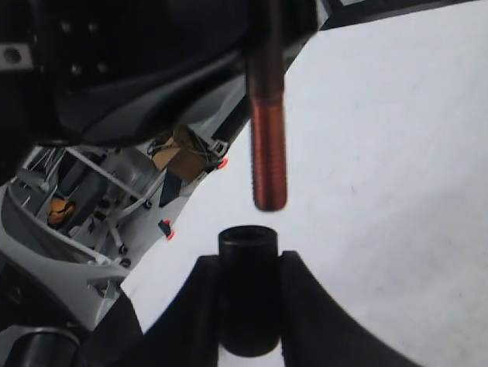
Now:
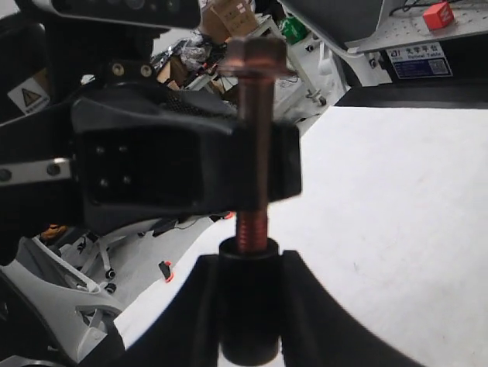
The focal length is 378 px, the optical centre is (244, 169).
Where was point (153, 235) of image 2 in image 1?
[160, 206]
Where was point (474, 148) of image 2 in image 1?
[468, 45]
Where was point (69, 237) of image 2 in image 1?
[76, 219]
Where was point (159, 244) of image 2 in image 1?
[165, 213]
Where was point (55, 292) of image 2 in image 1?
[64, 270]
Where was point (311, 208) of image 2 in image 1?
[302, 141]
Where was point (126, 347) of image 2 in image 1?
[135, 308]
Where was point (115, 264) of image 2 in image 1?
[126, 239]
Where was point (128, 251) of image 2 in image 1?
[137, 225]
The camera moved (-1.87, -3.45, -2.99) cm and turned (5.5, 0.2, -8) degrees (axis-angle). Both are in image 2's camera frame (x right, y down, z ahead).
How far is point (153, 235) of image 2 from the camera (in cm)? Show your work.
Match in image 1: (160, 206)
Lens distortion: small
Without the rotation = (160, 206) rotated by (-5.5, -0.2, 8) degrees = (151, 231)
Disparity in y = 231 − 235 = -4 px, too small to triangulate
Depth ≈ 252.6 cm
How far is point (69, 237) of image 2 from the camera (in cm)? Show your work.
Match in image 1: (76, 219)
Lens distortion: small
Without the rotation = (76, 219) rotated by (-5.5, -0.2, 8) degrees = (64, 232)
Disparity in x = 64 − 69 = -5 px, too small to triangulate
Depth ≈ 258.4 cm
